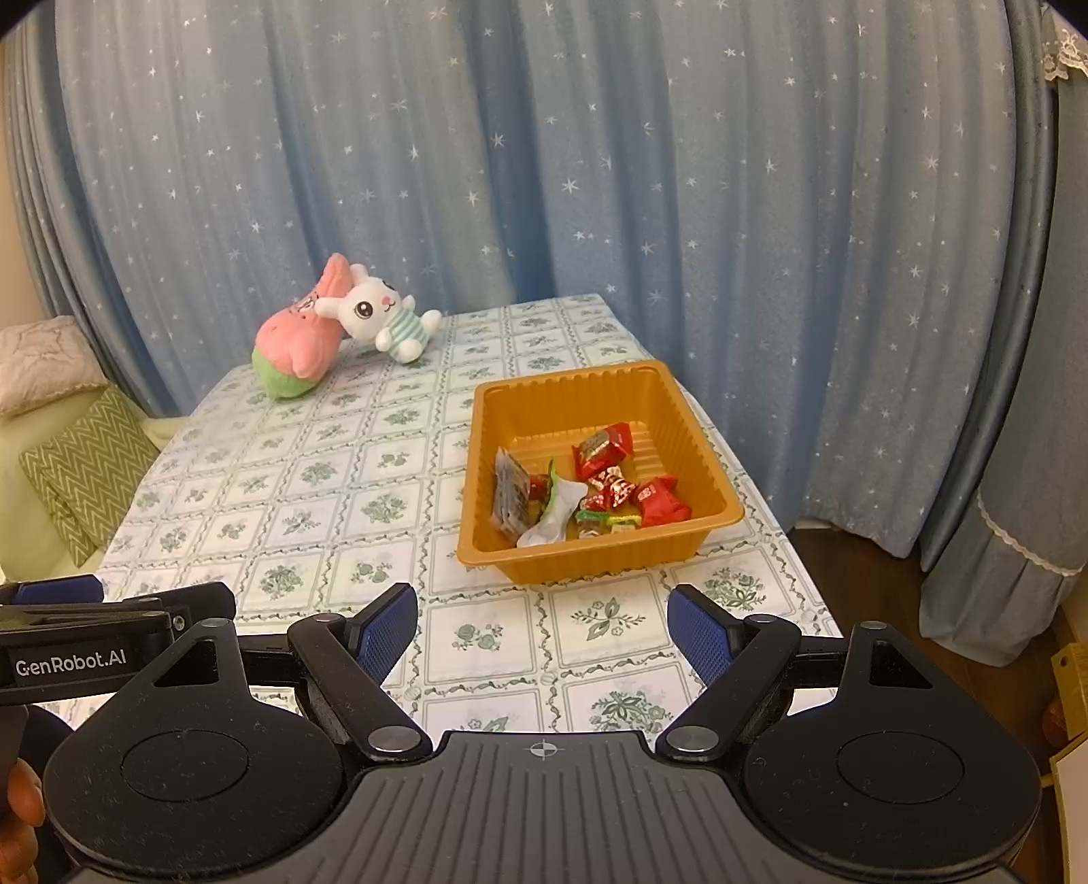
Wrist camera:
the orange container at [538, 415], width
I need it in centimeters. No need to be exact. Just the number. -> 21
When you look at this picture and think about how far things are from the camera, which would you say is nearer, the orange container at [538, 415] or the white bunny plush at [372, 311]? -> orange container
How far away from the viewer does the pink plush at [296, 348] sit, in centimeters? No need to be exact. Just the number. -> 69
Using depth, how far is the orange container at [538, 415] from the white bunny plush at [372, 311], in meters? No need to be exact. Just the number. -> 0.36
